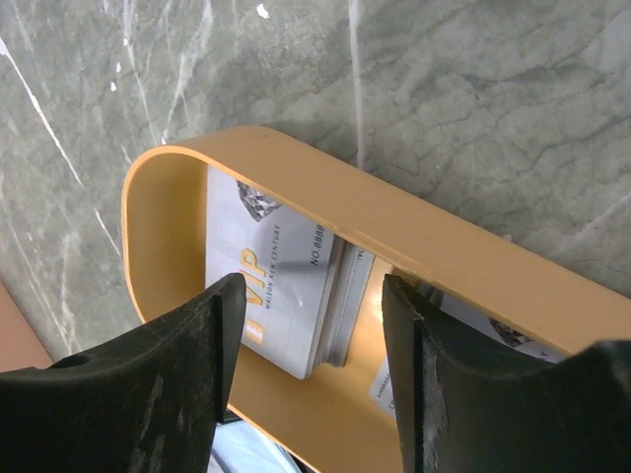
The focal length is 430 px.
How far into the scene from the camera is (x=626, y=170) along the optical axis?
0.346 feet

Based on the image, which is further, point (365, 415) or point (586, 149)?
point (365, 415)

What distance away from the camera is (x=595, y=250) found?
0.12m

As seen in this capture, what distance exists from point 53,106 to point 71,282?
130 millimetres

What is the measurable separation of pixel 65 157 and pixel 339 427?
20.6cm

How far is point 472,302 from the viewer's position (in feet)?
0.31

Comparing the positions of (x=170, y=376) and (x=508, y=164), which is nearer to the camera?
(x=170, y=376)

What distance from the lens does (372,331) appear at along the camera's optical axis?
0.551 ft

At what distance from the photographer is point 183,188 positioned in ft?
0.54

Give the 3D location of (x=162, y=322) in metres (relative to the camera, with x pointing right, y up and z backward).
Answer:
(-0.037, -0.021, -0.104)

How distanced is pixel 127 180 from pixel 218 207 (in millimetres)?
32

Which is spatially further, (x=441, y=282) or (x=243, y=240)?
(x=243, y=240)

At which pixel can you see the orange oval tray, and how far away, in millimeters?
(487, 276), 103 millimeters

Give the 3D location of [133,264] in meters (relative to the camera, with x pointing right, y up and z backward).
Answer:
(-0.070, -0.011, -0.167)

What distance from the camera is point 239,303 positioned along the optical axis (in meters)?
0.14

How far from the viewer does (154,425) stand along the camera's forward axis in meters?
0.07

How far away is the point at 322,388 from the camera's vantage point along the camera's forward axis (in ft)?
0.60
